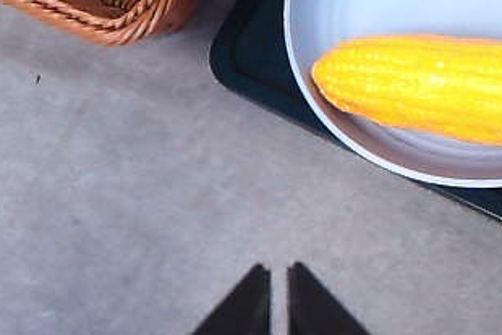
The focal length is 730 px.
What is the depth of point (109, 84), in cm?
43.7
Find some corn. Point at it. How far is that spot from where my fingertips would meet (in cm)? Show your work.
Where the fingertips would meet: at (281, 284), depth ≈ 12.3 cm
Corn: at (486, 91), depth ≈ 29.8 cm
Forward = object depth - fingertip depth = 29.8 - 12.3 = 17.5 cm
Right of the fingertips ≈ 8.5 cm
Down from the fingertips ≈ -3.7 cm
Total distance = √(forward² + right² + down²) = √(17.5² + 8.5² + (-3.7)²) = 19.8 cm
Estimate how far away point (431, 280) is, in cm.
32.6
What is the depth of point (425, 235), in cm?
33.5
